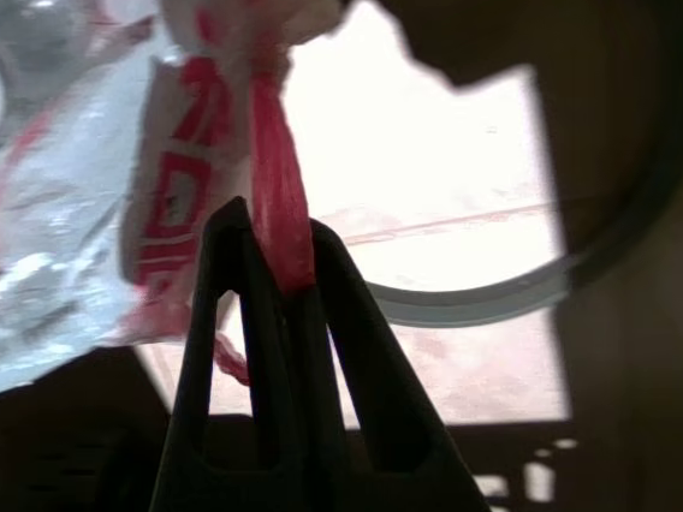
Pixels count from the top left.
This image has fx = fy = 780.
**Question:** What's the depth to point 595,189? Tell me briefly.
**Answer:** Point 595,189 has a depth from the camera of 471 millimeters.

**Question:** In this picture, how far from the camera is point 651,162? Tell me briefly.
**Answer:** In camera coordinates, point 651,162 has a depth of 460 millimeters.

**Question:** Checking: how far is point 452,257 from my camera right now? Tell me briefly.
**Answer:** In camera coordinates, point 452,257 has a depth of 501 millimeters.

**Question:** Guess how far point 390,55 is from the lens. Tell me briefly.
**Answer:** The depth of point 390,55 is 442 millimeters.

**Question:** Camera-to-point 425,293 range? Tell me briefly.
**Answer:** The camera's distance to point 425,293 comes out to 515 millimeters.

